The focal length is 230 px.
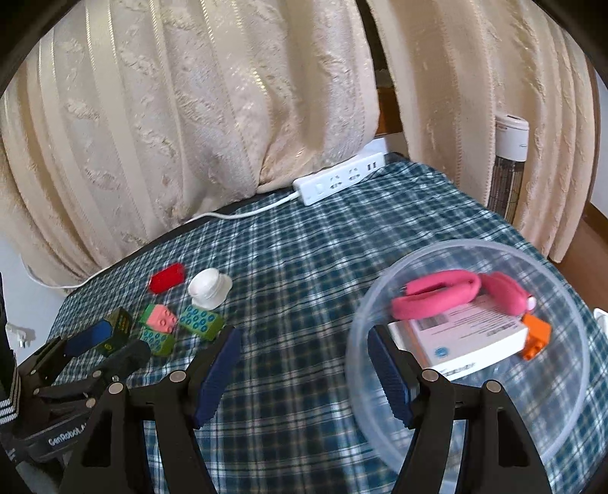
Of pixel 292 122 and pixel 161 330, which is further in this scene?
pixel 292 122

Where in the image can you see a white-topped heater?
(509, 160)

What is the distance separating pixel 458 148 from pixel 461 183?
83mm

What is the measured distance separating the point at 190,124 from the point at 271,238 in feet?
0.781

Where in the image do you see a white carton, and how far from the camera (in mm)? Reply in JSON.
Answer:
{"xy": [467, 338], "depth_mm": 130}

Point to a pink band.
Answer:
(437, 296)

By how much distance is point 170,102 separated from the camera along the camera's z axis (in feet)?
1.007

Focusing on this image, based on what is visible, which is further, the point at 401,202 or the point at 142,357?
the point at 401,202

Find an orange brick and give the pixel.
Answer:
(536, 338)

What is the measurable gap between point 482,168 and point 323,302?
1.461ft

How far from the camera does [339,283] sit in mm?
251

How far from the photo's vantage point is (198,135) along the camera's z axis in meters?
0.313

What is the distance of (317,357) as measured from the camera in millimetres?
198

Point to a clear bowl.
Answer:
(570, 380)

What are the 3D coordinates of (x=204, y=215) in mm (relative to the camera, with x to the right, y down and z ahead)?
(-232, -120, 494)

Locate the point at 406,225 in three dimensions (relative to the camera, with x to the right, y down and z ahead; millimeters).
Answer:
(136, -58, 292)

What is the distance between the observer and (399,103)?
35.9 centimetres

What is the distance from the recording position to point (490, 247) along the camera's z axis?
0.599 ft

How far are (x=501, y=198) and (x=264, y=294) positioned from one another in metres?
0.617

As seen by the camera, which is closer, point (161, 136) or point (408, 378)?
point (408, 378)

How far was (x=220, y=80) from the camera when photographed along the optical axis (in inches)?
10.64

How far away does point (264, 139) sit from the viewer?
382 millimetres
